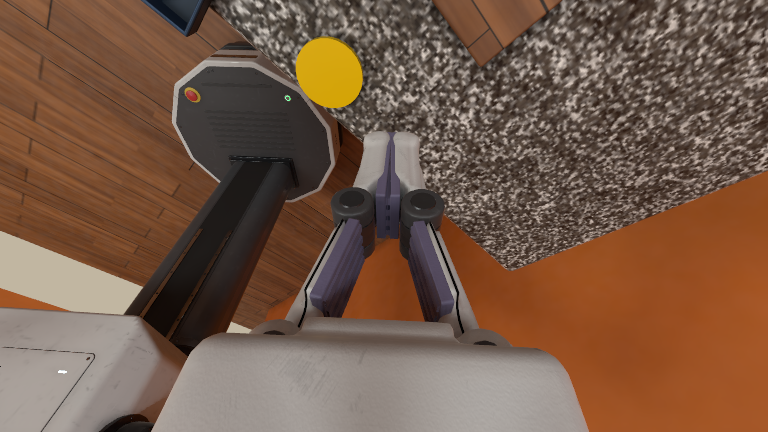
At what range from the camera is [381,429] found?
0.150 ft

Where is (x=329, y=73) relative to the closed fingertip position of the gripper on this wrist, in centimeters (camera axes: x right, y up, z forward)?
(-7.1, 15.7, 23.8)

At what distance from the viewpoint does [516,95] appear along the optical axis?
38.4 cm

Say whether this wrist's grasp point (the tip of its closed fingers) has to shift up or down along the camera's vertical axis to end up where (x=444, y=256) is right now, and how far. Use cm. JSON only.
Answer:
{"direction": "down", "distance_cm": 3.2}

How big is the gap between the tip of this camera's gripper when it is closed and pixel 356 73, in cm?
28.5

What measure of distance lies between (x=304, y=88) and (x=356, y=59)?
0.260 feet

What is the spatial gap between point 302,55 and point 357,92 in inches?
3.03

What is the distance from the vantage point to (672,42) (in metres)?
0.332

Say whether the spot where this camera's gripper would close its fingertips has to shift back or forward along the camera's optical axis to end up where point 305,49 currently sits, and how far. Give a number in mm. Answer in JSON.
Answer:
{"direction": "forward", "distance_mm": 220}

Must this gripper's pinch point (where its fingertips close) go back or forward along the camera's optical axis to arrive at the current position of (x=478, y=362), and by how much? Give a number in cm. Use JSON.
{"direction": "back", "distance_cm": 8.2}

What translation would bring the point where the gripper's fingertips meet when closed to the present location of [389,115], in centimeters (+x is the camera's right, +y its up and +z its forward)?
(0.5, 11.9, 28.0)

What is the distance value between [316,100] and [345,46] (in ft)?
0.261

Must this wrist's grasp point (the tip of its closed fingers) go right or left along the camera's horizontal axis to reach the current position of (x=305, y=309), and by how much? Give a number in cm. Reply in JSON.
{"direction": "left", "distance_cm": 2.4}

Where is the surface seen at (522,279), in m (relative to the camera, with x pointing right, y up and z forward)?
(0.466, -0.214, 1.007)

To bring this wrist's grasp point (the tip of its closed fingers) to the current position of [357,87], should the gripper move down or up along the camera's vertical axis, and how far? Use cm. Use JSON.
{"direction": "up", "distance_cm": 14.4}

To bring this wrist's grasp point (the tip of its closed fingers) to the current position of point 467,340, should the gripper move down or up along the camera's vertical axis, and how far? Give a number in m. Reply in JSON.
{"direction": "down", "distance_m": 0.049}

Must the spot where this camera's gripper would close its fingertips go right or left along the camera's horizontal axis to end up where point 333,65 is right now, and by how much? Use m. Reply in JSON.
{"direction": "left", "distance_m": 0.065}

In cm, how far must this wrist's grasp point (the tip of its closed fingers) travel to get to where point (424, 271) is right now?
6.1

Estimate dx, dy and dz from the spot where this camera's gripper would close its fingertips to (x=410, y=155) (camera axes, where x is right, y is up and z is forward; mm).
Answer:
(8, 5, -13)

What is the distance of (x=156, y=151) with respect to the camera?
4.674 ft
